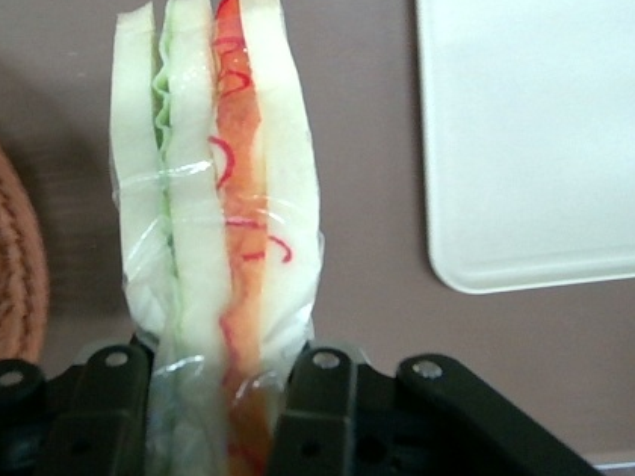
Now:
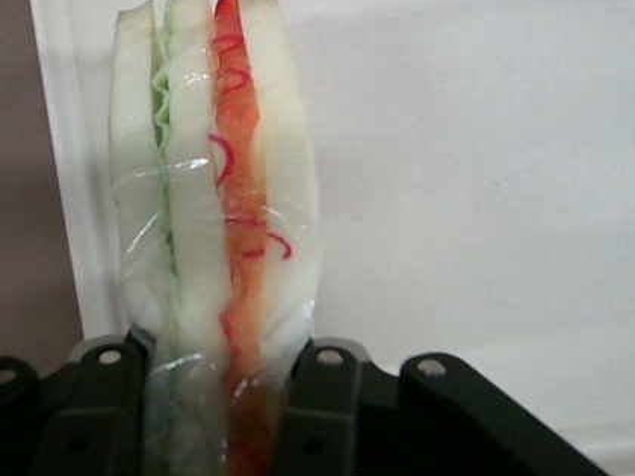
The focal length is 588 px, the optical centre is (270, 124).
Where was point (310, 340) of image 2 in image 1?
on the gripper
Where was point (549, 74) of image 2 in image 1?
out of view
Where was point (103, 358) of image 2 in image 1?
on the gripper
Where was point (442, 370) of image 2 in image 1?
on the gripper
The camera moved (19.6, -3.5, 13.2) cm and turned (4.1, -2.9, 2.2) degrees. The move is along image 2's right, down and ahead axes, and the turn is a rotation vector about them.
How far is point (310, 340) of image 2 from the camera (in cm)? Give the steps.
In image 1: it moves with the camera, so can't triangulate
Estimated depth ~ 12.7 cm
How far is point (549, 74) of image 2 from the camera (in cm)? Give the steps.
In image 1: out of view, so can't triangulate
Estimated depth ~ 23.8 cm
